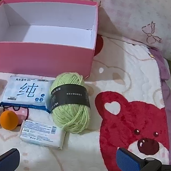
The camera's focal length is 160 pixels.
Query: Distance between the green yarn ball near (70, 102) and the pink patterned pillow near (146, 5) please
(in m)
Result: approx 0.352 meters
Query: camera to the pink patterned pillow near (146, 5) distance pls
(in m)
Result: It's about 0.406 meters away.
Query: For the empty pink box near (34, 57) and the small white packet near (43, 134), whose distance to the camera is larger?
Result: That's the empty pink box.
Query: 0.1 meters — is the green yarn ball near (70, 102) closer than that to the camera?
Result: no
